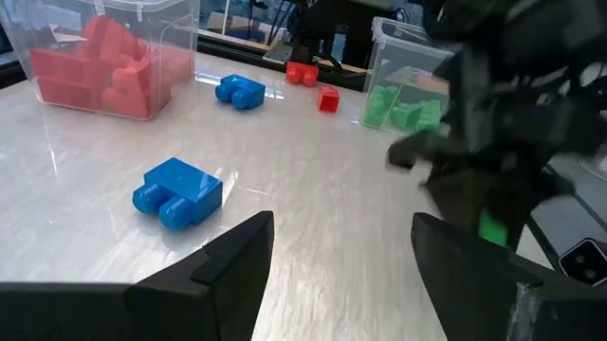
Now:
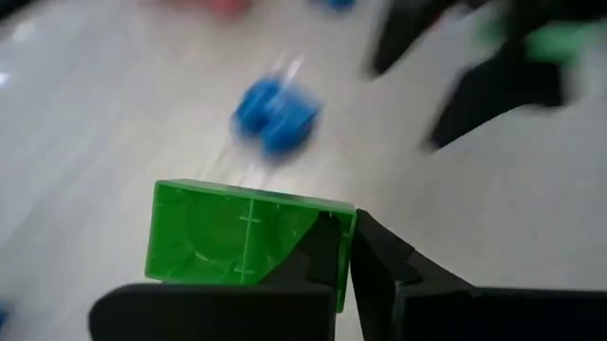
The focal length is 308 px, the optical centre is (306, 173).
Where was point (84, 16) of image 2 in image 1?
out of view
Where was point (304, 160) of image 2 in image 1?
[209, 235]
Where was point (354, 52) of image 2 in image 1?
[259, 142]
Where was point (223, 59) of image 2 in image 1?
[130, 154]
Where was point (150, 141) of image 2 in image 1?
[33, 233]
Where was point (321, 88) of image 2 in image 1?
[227, 172]
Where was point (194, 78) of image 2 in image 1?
[97, 171]
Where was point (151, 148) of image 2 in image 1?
[32, 240]
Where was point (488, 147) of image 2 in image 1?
[386, 206]
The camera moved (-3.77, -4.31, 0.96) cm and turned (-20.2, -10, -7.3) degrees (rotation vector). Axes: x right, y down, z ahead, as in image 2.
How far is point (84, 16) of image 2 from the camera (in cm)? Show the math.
Match in image 1: out of view, so can't triangulate
Depth: about 33.9 cm
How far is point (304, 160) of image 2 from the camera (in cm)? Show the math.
Match in image 1: (209, 235)
Lens distortion: small
With the camera's turn undone = (209, 235) rotated by (20.2, 10, 7.3) degrees = (266, 116)
Parallax in y = 116 - 160 = -44 px
Pixels from centre = 116 - 173 = -57 px
Depth = (focal length * move down - pixels from centre * move ahead) / parallax = (308 * (-4.31) - (-57) * 0.96) / (-44) = (-1327.48 - (-54.72)) / (-44) = -1272.76 / (-44) = 28.9 cm
